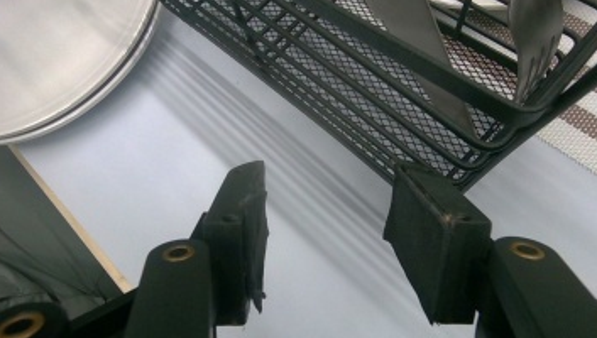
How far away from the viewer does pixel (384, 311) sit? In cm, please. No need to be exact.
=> Roughly 18 cm from the viewpoint.
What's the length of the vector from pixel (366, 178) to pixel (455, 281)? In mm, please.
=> Roughly 126 mm.
